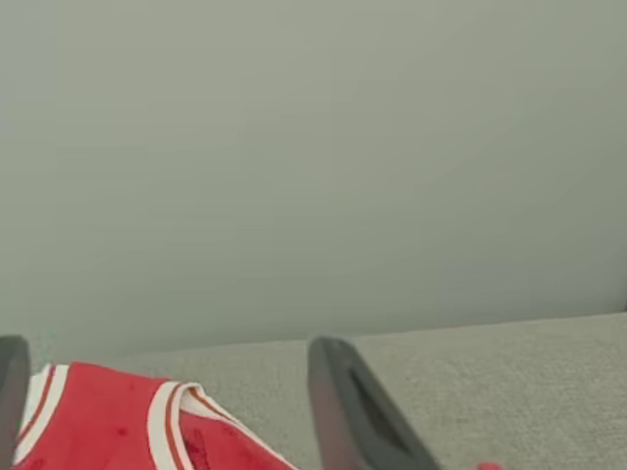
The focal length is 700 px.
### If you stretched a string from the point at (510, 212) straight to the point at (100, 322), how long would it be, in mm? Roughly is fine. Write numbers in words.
three hundred sixty-three millimetres

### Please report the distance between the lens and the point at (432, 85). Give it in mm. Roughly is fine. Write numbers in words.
five hundred fifty-six millimetres

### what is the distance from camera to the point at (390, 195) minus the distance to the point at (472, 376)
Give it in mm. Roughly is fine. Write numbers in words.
two hundred fifteen millimetres

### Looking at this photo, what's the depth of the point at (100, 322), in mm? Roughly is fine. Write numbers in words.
six hundred sixteen millimetres

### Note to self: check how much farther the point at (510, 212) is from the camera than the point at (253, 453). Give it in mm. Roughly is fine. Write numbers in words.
three hundred sixteen millimetres

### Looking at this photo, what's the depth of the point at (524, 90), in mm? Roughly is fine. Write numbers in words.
five hundred seventy-four millimetres

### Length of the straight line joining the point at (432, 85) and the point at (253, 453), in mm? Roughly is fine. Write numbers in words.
three hundred thirty-seven millimetres

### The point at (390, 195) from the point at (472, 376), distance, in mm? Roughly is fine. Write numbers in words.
two hundred forty-one millimetres

